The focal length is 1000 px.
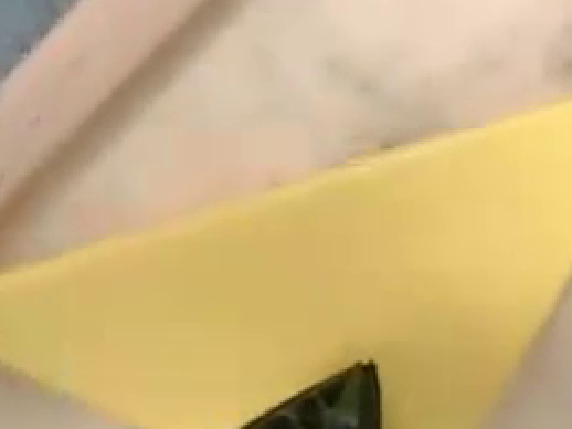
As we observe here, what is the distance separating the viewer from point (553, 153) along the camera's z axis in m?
0.117

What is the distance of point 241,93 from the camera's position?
120 mm

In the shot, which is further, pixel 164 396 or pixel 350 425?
pixel 164 396

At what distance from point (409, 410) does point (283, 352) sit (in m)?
0.018

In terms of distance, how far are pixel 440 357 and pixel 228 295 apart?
0.028 metres

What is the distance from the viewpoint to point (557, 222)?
0.391ft

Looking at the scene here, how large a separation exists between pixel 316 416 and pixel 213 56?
1.71 inches

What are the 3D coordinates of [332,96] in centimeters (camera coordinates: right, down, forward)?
(0.6, -1.4, 12.0)

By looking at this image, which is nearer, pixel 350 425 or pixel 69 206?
pixel 350 425

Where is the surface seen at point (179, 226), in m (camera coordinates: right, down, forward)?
(-0.013, 0.001, 0.122)

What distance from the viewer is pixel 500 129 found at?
0.117 m

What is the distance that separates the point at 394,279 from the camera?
0.122 metres

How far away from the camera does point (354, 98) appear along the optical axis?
12.0 centimetres

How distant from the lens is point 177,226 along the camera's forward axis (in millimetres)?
123

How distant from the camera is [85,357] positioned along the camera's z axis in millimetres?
126

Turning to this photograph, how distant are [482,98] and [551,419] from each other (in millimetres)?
43

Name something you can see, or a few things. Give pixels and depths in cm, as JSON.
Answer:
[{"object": "flat yellow triangle", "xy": [350, 255], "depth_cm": 12.2}]
